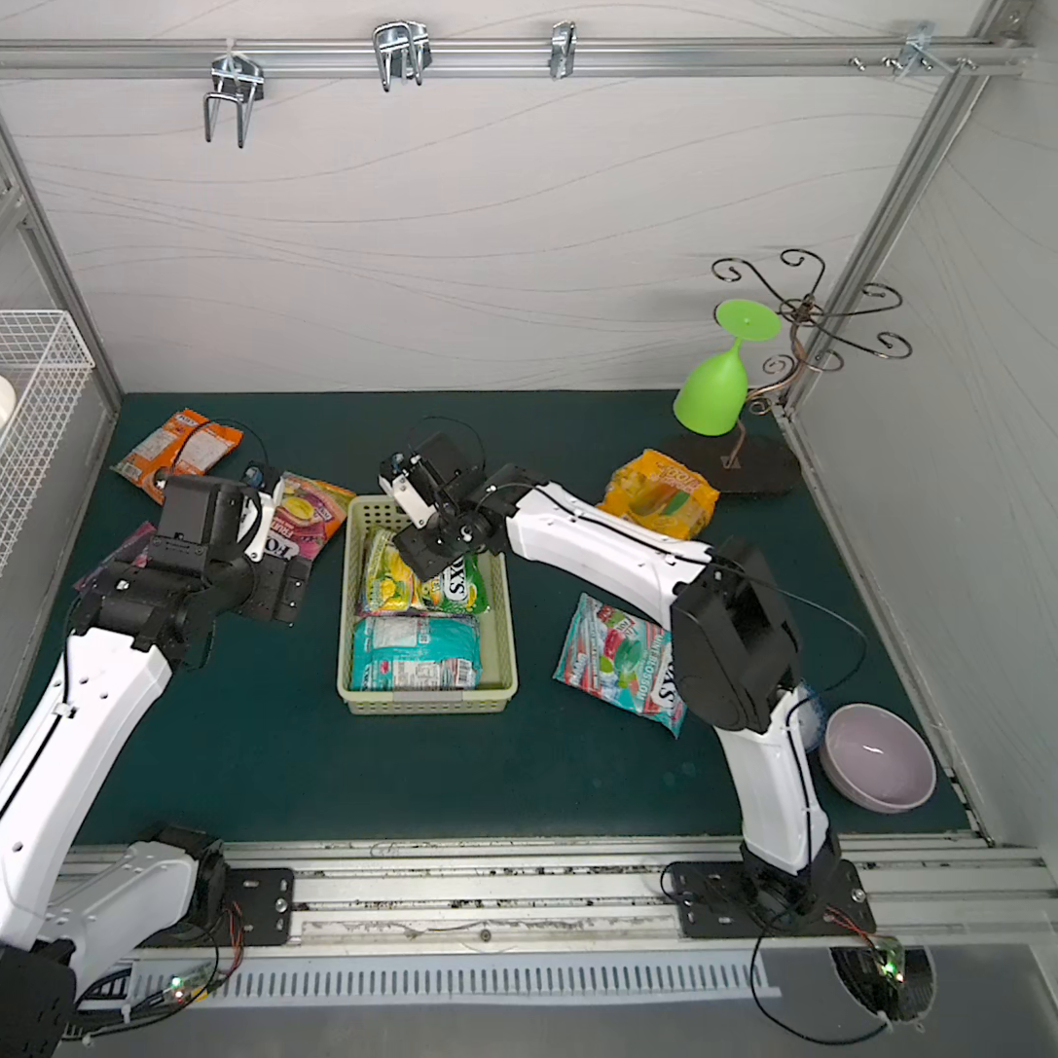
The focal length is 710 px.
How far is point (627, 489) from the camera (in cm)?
107.9
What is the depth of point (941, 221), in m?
0.941
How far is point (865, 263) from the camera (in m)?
1.054
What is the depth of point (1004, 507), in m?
0.824
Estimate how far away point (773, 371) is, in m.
0.977
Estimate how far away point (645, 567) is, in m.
0.572
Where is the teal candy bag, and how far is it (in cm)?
(386, 651), 90.6 cm
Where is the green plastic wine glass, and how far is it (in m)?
(711, 399), 0.926 m
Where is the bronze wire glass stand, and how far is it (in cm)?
(734, 461), 113.4 cm
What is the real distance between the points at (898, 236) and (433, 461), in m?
0.793
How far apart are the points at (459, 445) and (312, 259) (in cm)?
48.0
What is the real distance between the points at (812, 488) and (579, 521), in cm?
71.9
